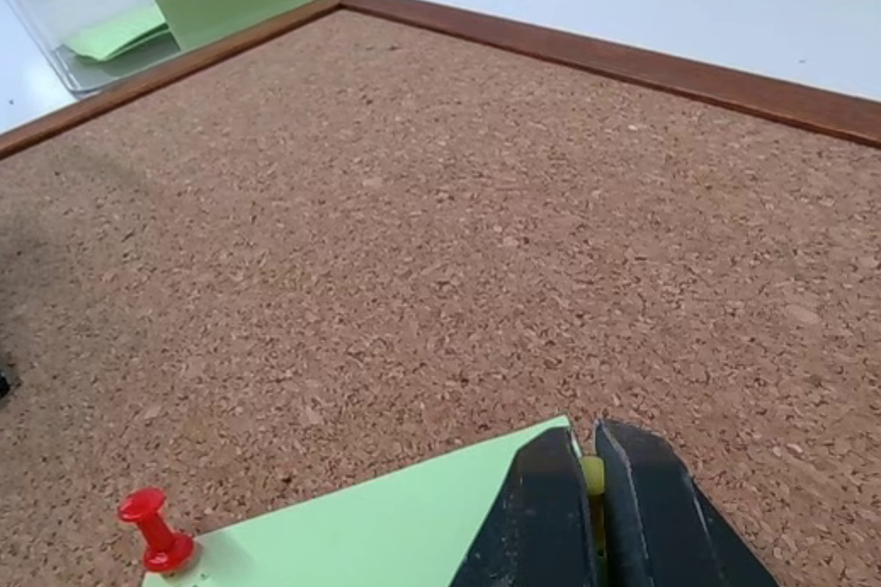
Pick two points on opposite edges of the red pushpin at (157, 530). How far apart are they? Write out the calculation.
Physical span ~ 1.4 cm
Endpoints: (137, 490), (178, 570)
Apparent span = sqrt((178 - 137)**2 + (570 - 490)**2) = 90 px
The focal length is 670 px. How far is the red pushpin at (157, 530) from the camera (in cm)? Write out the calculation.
Distance = focal length * physical span / apparent span = 670 * 1.4 / 90 = 10.4 cm
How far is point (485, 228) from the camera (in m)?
0.161
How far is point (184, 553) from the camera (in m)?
0.106
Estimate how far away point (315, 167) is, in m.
0.197
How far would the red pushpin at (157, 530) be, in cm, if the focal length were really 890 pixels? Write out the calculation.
Distance = focal length * physical span / apparent span = 890 * 1.4 / 90 = 13.8 cm
